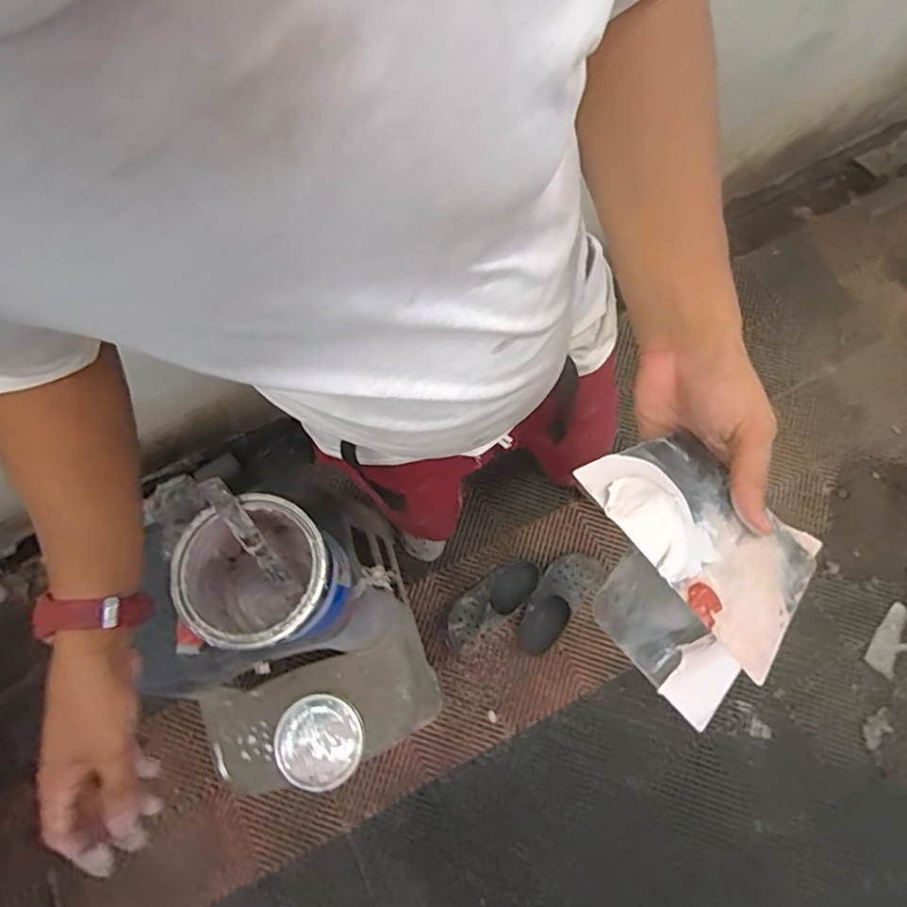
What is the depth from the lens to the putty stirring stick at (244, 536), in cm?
68.1
